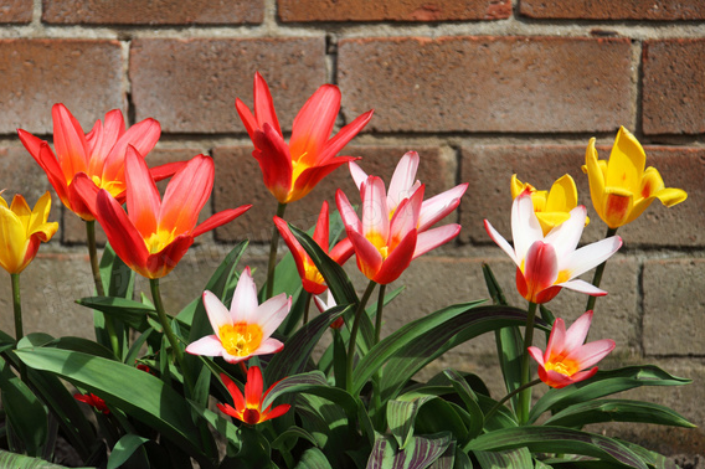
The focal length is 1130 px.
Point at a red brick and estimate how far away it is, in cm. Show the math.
Pixel: (488, 82)
Edges: (339, 80), (629, 87)
Size in pixels = √((629 − 339)² + (87 − 80)²) = 290 px
True size ≈ 23.0 cm
Depth = focal length × true size ÷ size in pixels = 1130 × 23.0 ÷ 290 = 89.6 cm
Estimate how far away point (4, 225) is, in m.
0.725
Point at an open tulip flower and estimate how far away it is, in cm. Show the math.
Pixel: (91, 156)
Edges: (40, 165), (157, 142)
Size in pixels = √((157 − 40)² + (165 − 142)²) = 119 px
True size ≈ 7.6 cm
Depth = focal length × true size ÷ size in pixels = 1130 × 7.6 ÷ 119 = 72.2 cm
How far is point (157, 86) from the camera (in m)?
0.904
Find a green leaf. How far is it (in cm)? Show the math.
Pixel: (123, 392)
Edges: (24, 350), (200, 439)
Size in pixels = √((200 − 24)² + (439 − 350)²) = 197 px
True size ≈ 12.5 cm
Depth = focal length × true size ÷ size in pixels = 1130 × 12.5 ÷ 197 = 71.7 cm
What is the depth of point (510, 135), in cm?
90.4
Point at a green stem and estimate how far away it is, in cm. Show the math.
Pixel: (526, 364)
Edges: (521, 424), (531, 303)
Size in pixels = √((531 − 521)² + (424 − 303)²) = 121 px
True size ≈ 8.2 cm
Depth = focal length × true size ÷ size in pixels = 1130 × 8.2 ÷ 121 = 76.6 cm
